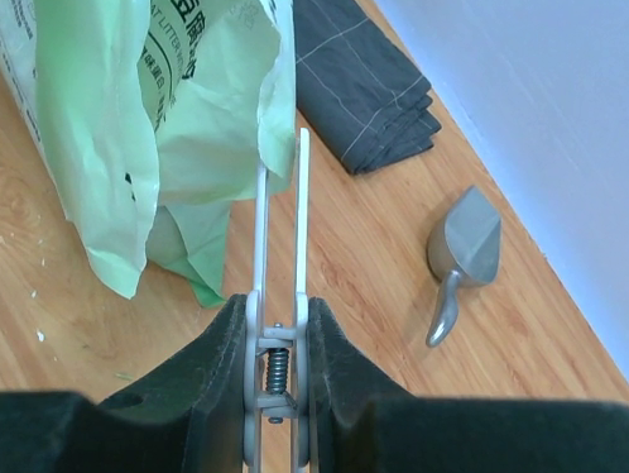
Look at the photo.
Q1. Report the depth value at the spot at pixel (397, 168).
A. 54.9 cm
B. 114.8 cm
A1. A. 54.9 cm

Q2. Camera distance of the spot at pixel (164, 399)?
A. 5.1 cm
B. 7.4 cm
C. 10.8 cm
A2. B. 7.4 cm

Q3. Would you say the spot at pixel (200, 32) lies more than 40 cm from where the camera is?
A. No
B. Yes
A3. A. No

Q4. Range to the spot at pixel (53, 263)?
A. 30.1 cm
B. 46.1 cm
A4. A. 30.1 cm

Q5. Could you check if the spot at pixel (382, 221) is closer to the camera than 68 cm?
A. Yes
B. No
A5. A. Yes

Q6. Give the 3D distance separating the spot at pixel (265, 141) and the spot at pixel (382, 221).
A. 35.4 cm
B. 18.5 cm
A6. A. 35.4 cm

